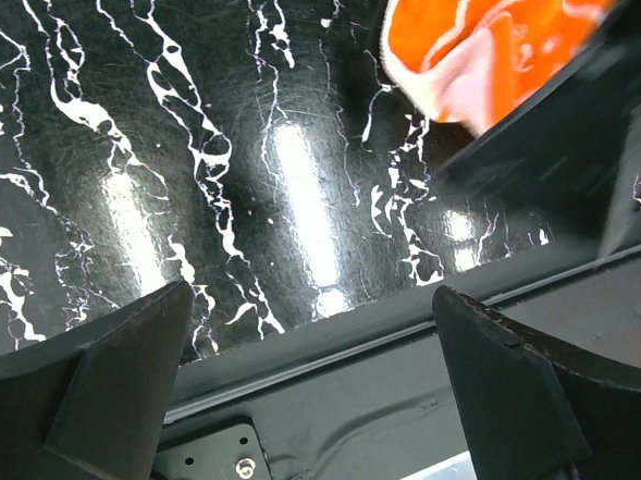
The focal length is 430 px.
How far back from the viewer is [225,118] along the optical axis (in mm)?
268

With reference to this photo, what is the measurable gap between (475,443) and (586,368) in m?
0.048

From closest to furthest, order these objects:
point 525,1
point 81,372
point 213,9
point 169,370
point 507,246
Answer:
point 81,372 < point 169,370 < point 213,9 < point 525,1 < point 507,246

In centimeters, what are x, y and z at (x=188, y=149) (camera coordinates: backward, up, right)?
(-26.7, 5.7, -8.3)

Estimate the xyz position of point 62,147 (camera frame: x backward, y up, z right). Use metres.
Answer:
(-0.249, 0.055, -0.153)

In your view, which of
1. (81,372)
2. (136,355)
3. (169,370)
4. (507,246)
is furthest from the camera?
(507,246)

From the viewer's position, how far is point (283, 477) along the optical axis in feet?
1.078

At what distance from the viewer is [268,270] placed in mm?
296

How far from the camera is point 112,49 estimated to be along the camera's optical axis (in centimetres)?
24.5

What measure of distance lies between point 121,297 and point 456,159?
22.2 cm

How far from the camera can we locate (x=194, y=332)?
29.2 cm

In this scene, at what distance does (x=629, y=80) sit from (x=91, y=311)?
0.297 m

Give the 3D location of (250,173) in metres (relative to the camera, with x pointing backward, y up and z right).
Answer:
(-0.279, 0.044, -0.046)

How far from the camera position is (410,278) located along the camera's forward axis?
12.76 inches

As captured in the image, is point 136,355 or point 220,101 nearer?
point 136,355

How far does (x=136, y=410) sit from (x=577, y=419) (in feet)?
0.315

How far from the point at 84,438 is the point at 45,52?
0.784ft

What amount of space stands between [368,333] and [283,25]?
22.4cm

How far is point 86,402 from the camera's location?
0.082 meters

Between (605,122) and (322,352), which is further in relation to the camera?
(322,352)

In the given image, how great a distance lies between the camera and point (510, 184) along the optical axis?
0.558ft

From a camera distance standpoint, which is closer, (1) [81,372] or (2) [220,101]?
(1) [81,372]

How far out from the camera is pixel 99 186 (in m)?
0.258
